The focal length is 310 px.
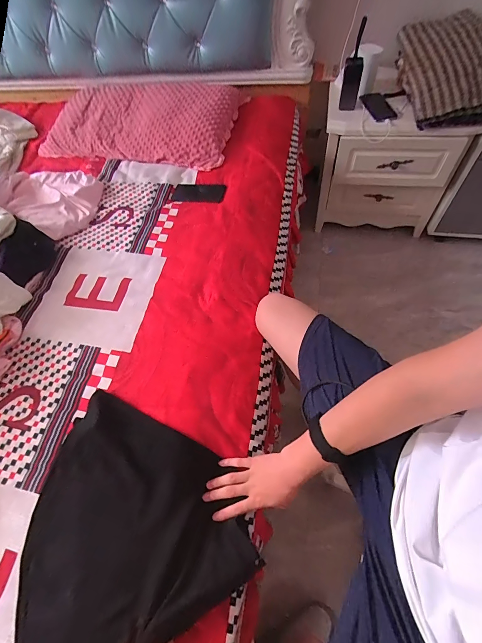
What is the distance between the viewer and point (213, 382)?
0.658 metres

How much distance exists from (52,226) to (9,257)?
0.146 m

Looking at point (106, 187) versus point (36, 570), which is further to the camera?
point (106, 187)

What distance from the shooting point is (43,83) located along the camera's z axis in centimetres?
128.5

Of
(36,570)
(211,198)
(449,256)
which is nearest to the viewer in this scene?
(36,570)

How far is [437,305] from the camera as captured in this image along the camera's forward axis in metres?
1.212

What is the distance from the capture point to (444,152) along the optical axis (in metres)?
1.003

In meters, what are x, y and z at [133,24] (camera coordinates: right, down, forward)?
(-0.380, -1.050, 1.100)

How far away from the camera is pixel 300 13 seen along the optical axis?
101.7 centimetres

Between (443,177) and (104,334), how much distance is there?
1213 millimetres

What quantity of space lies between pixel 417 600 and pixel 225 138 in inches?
46.46

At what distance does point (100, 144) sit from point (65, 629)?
1.297 meters

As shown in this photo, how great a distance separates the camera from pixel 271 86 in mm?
1124

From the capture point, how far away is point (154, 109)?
108.9 cm

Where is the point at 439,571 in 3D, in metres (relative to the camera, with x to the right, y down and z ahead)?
(0.213, 0.269, 0.334)

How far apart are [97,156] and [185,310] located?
782mm

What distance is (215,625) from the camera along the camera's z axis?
1.598ft

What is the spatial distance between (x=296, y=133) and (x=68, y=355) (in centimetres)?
101.8

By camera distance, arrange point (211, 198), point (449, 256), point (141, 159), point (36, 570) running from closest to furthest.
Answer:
point (36, 570), point (211, 198), point (141, 159), point (449, 256)

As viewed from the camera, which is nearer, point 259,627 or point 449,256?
point 259,627

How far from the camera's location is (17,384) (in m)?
0.693

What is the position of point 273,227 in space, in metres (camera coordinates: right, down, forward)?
(0.095, -0.272, 0.904)

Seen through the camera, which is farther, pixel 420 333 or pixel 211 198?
pixel 420 333
